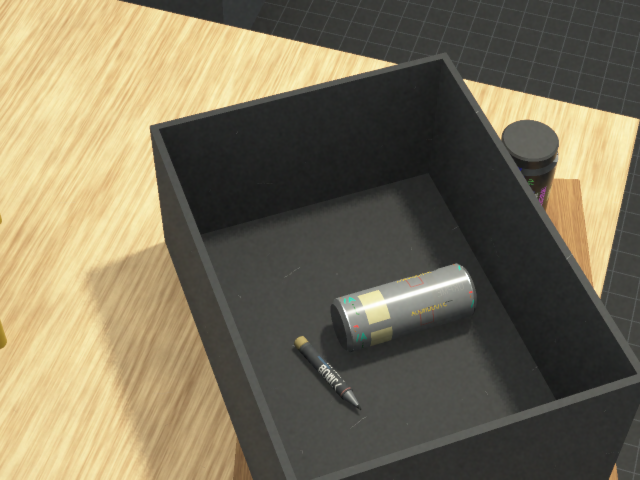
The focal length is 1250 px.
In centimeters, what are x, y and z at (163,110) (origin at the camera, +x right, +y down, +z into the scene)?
(-17.6, -14.6, 140.4)

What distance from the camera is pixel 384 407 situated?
1160mm

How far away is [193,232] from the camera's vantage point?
1074 millimetres

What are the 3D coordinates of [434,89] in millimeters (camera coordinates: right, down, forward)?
(114, -150, 1245)

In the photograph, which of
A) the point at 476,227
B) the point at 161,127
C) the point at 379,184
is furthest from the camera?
the point at 379,184

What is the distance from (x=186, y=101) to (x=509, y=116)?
36.6cm

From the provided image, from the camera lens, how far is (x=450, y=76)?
1.207 metres

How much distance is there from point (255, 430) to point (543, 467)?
244 millimetres

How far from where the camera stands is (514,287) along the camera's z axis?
1193 mm

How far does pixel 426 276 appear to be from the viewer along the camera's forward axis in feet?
3.914

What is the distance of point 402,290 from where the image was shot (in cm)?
117.9

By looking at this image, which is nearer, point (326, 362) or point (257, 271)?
point (326, 362)

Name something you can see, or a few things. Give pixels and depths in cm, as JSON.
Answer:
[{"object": "marker", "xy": [326, 371], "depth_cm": 117.0}]

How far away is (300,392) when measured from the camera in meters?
1.169

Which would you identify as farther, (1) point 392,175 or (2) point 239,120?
(1) point 392,175

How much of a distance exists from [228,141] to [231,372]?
24.8 centimetres

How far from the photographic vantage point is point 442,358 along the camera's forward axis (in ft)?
3.921

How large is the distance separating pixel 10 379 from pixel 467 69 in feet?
5.004
